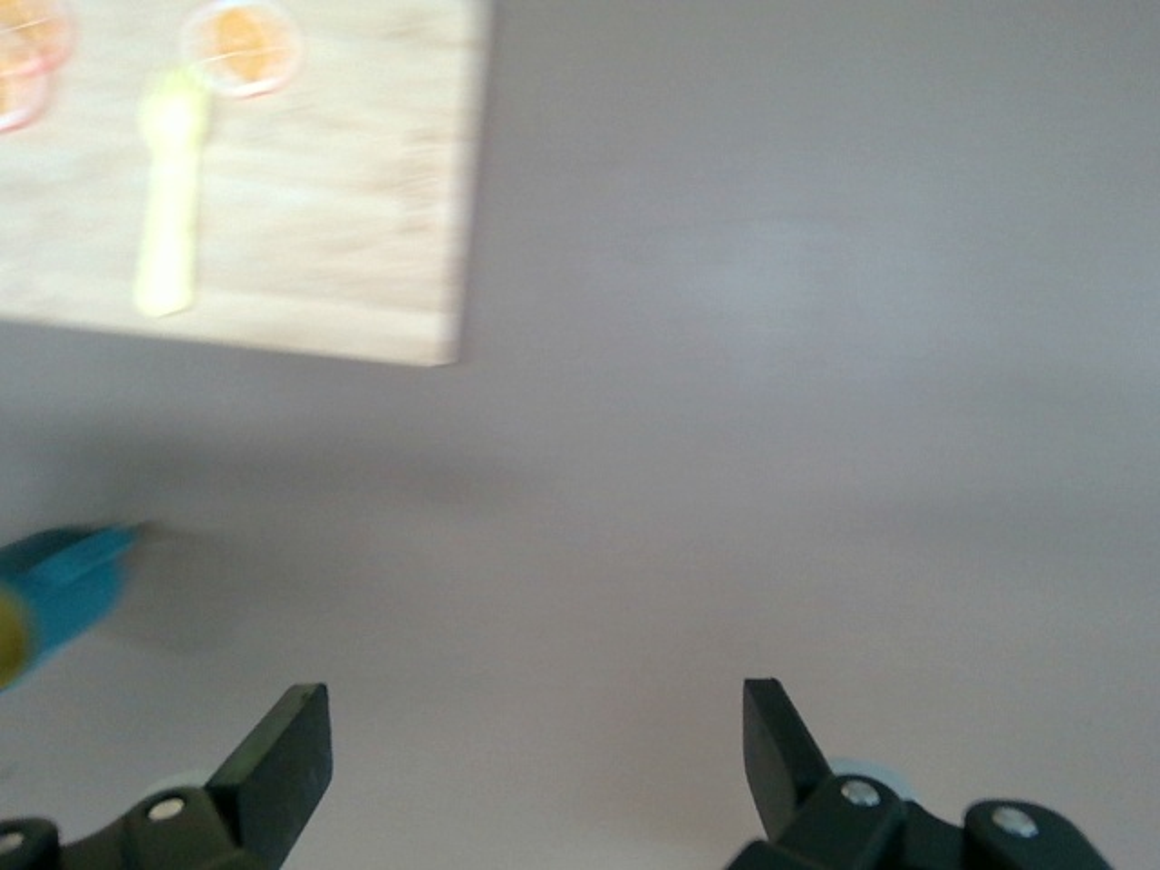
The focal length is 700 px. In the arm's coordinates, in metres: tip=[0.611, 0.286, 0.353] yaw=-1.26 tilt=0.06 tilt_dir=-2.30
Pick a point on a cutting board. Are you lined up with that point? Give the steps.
Cutting board: at (336, 176)
Where the gripper would land: (549, 437)
Error right in the picture ≈ -0.137 m
Error up in the picture ≈ 0.182 m
Picture right, in the arm's axes = (cos(yaw), sin(yaw)) = (cos(-1.26), sin(-1.26)) = (0.306, -0.952)
Picture up, in the arm's axes = (-sin(yaw), cos(yaw)) = (0.952, 0.306)
Move = error right × picture right + error up × picture up = -0.137 × (0.306, -0.952) + 0.182 × (0.952, 0.306) = (0.131, 0.186) m
Target = tip + move = (0.611, 0.286) + (0.131, 0.186) = (0.742, 0.472) m
Distance to move = √(0.131² + 0.186²) = 0.228 m
Lined up (within 0.02 m)? 0.228 ≥ 0.02, so no
